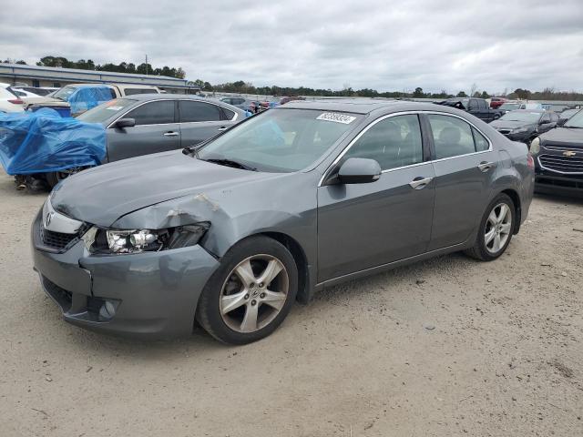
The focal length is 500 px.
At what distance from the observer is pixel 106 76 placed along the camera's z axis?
120 feet

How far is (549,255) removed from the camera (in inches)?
216

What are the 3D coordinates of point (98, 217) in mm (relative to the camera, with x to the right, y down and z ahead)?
(-1172, -8, 3041)

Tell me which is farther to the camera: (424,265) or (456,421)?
(424,265)

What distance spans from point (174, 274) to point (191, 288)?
137 millimetres

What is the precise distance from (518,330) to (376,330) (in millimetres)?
1082

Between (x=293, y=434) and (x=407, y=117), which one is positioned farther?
(x=407, y=117)

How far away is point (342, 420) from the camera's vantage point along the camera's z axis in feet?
8.73

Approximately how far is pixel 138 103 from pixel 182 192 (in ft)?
18.5

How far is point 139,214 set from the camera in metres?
2.98

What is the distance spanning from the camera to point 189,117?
28.3 ft

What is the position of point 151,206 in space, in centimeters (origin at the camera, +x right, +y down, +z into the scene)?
(-85, -7, 303)

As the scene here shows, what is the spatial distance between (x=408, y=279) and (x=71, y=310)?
9.54 feet

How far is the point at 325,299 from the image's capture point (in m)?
4.15

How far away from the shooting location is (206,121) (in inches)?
345

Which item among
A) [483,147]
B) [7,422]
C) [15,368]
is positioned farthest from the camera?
[483,147]

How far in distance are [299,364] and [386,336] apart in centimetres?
75

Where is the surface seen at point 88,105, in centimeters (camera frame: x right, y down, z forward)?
(-618, -346, 1523)

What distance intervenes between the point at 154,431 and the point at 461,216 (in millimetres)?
3232

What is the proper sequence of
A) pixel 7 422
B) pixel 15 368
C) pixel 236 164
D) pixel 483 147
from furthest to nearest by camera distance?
pixel 483 147
pixel 236 164
pixel 15 368
pixel 7 422

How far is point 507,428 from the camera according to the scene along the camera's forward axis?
8.65 ft

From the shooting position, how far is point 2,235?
5.56 m
